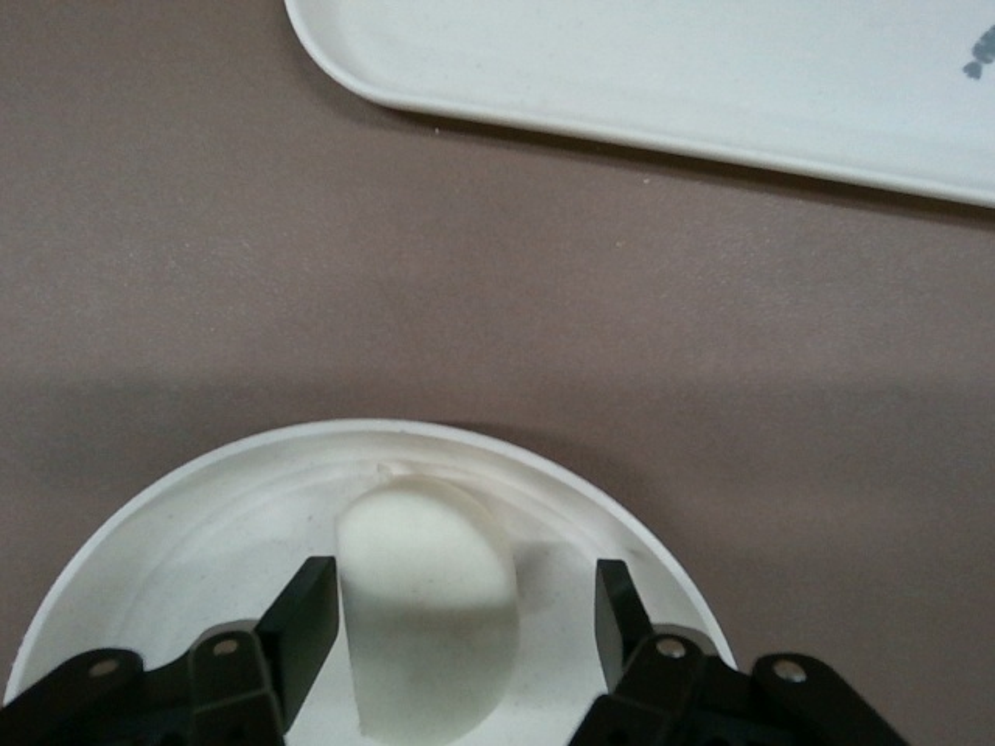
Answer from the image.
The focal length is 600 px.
Estimate depth: the bun @ (426,599). [millimetres] Format: JSON
=> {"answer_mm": 136}
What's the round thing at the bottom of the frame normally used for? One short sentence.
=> It's a plate, normally used for holding or serving food.
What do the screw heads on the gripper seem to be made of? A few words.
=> Metal, by the look of it
Is the plate @ (218,505) higher or lower than the gripper's aim point in the wrist camera, and by what distance (millimetres)? Format: JSON Use signs: + is down.
=> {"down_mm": -27}
Which way, up or down in its own camera frame, should the end effector shift to point directly at the bun @ (426,599)? Format: JSON
=> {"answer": "up"}
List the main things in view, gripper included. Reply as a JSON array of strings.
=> ["round white plate", "smooth white rounded object", "white tray with a grey printed mark", "brown surface", "black gripper fingers"]
